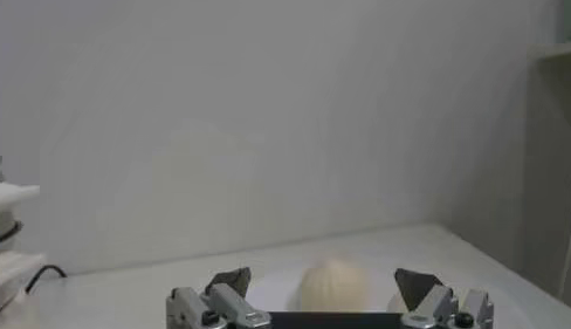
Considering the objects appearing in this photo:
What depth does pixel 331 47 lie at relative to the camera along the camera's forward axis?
60.3 centimetres

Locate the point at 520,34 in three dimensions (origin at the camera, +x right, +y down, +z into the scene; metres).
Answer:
(0.394, -0.217, 0.630)

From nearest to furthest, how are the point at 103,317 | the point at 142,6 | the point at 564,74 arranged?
1. the point at 103,317
2. the point at 142,6
3. the point at 564,74

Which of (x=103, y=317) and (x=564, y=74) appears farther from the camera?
(x=564, y=74)

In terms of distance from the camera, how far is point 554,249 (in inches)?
27.73

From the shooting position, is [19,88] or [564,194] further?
[564,194]

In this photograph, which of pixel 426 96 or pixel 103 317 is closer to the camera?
pixel 103 317

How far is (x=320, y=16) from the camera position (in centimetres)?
59.4

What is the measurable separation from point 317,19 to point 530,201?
20.01 inches

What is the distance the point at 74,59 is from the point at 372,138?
476 mm

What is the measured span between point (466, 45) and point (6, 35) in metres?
0.708

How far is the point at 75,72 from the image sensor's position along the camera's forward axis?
600mm

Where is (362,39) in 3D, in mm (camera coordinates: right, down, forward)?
(121, -195, 606)

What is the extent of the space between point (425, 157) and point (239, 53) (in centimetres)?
35.1

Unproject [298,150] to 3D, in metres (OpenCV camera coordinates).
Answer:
(0.023, -0.022, 0.626)

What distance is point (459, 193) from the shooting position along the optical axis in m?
0.667

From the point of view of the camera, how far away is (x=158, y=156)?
612 millimetres

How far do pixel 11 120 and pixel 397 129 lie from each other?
0.605m

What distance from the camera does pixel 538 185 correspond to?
2.231 feet

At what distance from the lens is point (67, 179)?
0.612 m

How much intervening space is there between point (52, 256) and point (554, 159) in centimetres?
88.1

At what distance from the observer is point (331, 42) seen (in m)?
0.602

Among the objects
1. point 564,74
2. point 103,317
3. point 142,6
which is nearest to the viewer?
point 103,317
